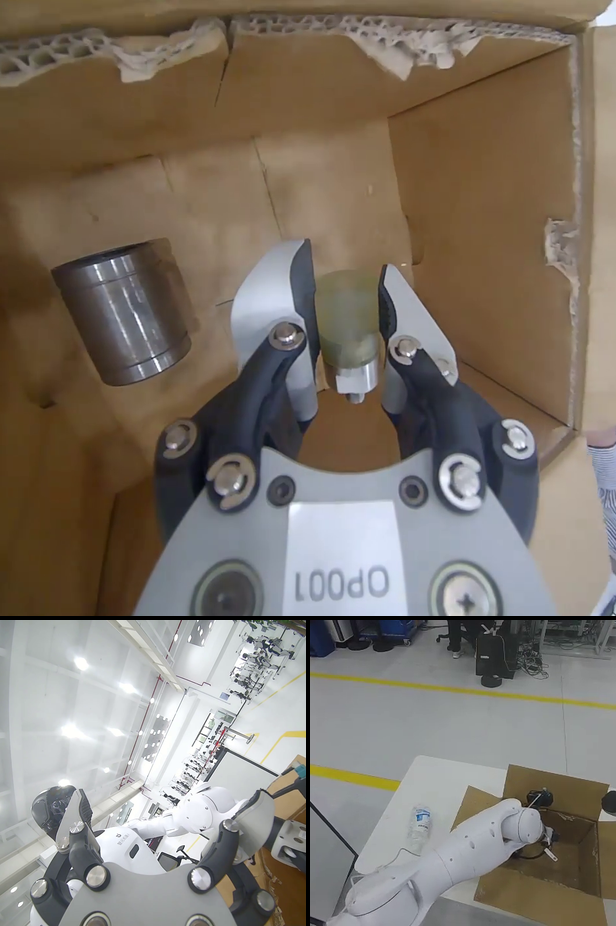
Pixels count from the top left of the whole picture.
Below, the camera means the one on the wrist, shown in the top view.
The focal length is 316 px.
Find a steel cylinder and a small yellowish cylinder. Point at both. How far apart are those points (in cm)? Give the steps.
Steel cylinder: at (120, 312), depth ≈ 16.0 cm
Small yellowish cylinder: at (346, 317), depth ≈ 11.0 cm
Difference across the image ≈ 12.0 cm
Depth difference = 16.0 - 11.0 = 5.0 cm
Total distance = sqrt(difference across the image^2 + depth difference^2) = sqrt(12.0^2 + 5.0^2) = 13.0 cm
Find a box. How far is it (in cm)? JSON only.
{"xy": [482, 225], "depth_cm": 21.1}
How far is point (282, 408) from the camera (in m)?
0.08
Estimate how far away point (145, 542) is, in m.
0.18
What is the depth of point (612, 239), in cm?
15.7
